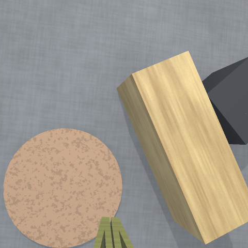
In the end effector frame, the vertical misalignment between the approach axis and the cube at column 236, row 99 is 6.6 cm up.
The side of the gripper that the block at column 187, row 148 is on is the right.
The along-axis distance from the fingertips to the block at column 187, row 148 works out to 4.5 cm.
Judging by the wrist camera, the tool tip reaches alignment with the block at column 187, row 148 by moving up.
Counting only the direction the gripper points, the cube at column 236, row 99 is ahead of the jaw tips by 5.9 cm.
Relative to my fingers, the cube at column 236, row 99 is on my right.
